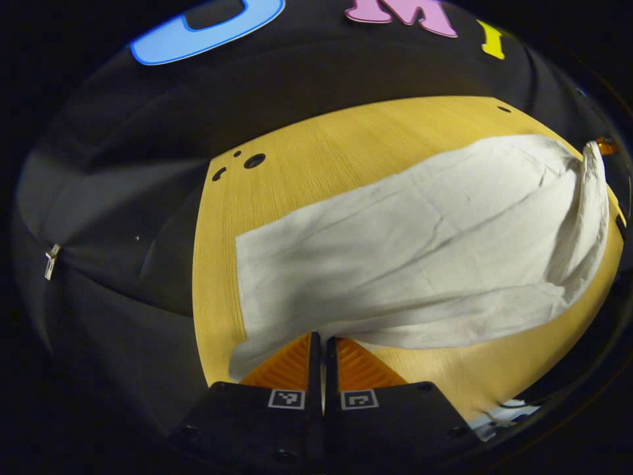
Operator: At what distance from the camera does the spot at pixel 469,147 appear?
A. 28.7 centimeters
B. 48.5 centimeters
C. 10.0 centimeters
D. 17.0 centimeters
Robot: A. 28.7 centimeters
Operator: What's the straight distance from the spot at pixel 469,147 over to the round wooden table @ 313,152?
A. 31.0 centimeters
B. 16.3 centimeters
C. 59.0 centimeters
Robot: A. 31.0 centimeters
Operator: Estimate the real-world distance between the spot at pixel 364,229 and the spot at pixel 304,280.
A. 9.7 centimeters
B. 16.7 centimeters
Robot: A. 9.7 centimeters
